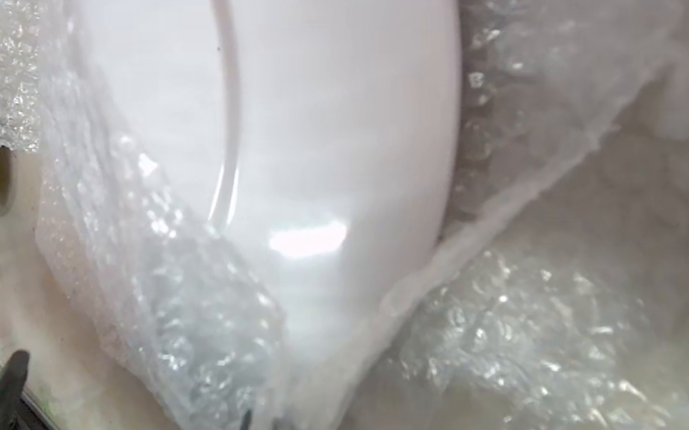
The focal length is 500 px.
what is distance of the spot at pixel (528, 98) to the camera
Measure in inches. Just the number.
4.3

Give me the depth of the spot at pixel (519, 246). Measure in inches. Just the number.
4.8

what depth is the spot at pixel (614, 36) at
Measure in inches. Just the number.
3.9

